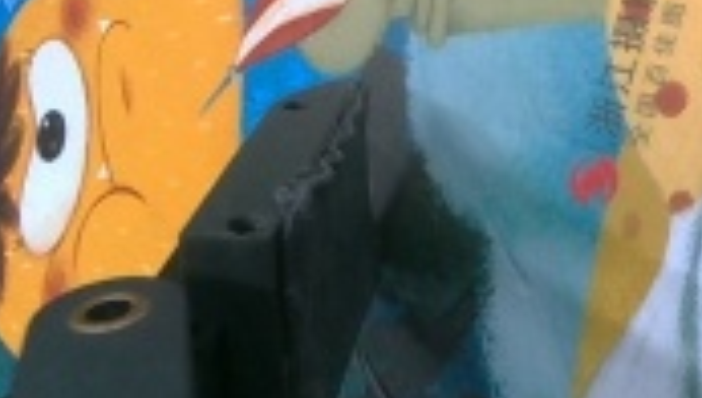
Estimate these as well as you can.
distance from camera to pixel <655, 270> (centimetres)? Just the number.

7.4

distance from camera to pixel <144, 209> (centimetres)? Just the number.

12.4

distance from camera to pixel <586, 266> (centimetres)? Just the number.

7.8

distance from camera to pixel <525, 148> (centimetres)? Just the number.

8.2

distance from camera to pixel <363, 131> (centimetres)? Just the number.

9.0

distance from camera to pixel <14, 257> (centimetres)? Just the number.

15.5

